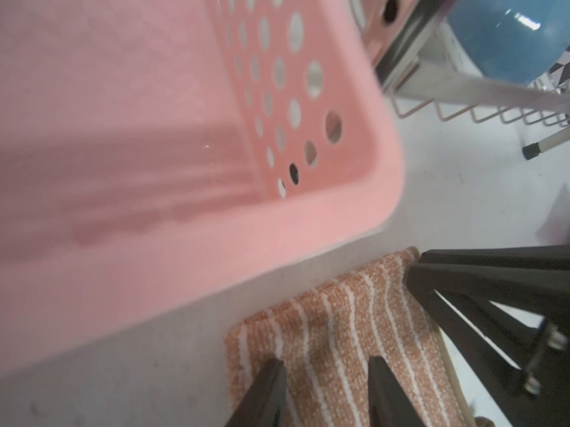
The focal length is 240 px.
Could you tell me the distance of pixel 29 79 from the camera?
101 millimetres

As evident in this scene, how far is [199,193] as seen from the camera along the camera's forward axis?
0.375ft

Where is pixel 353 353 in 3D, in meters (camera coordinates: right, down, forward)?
(0.035, 0.067, 0.119)

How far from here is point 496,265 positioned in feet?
0.344

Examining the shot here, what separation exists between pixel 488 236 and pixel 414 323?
0.140 meters

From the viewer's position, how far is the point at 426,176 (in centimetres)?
19.5

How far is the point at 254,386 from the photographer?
7.6cm

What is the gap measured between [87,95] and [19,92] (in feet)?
0.070

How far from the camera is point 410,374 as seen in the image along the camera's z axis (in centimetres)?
12.8

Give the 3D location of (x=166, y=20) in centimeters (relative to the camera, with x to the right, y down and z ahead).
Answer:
(-6.0, -9.2, 12.6)

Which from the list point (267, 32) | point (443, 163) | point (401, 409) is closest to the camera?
point (401, 409)

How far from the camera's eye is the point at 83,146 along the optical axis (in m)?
0.102

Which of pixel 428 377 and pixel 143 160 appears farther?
pixel 428 377

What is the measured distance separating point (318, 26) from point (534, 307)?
0.392ft

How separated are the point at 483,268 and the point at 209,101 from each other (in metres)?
0.150

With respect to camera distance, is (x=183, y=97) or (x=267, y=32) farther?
(x=183, y=97)

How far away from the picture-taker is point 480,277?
0.100 metres

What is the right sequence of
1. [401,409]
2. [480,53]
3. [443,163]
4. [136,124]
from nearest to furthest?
[401,409] < [136,124] < [480,53] < [443,163]

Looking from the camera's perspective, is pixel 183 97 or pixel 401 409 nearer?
pixel 401 409

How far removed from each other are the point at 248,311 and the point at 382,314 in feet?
0.243

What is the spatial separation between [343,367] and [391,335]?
0.113 ft

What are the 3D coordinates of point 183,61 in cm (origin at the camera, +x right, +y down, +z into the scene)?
(-5.1, -7.2, 12.5)

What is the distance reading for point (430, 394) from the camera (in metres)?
0.130
